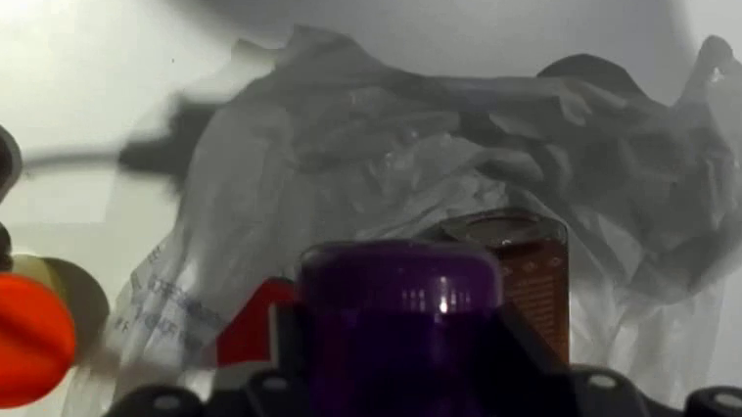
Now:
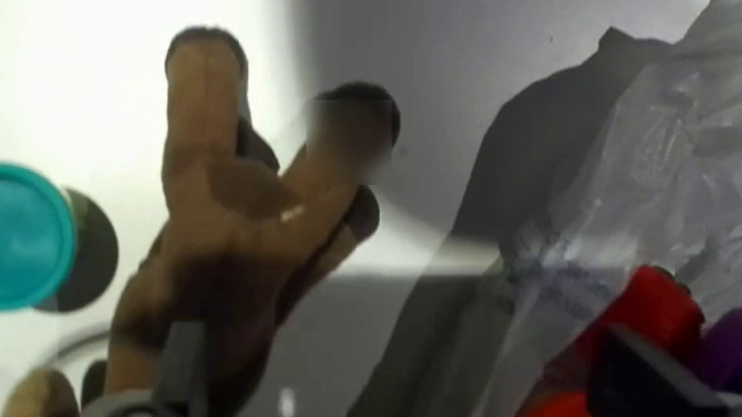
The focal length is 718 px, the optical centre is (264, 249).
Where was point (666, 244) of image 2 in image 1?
[292, 255]
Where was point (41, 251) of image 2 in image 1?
out of view
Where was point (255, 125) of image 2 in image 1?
out of view
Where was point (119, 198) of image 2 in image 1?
out of view
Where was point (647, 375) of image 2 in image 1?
on the gripper
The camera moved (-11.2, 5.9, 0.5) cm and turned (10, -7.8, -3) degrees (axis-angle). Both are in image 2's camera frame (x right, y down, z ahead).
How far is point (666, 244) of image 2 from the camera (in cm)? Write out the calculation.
Same point in image 1: (292, 255)
Lens distortion: small
With the camera's turn undone = (292, 255) rotated by (-10, 7.8, 3) degrees = (389, 387)
Parallax in x = 389 - 666 = -277 px
Pixels from centre = 389 - 264 = 125 px
Depth = (focal length * move right - pixels from centre * move ahead) / parallax = (718 * (-11.2) - 125 * 0.5) / (-277) = (-8041.6 - 62.5) / (-277) = -8104.1 / (-277) = 29.3 cm
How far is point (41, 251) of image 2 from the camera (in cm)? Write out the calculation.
Same point in image 1: out of view, so can't triangulate
Depth by eye ≈ 25.0 cm
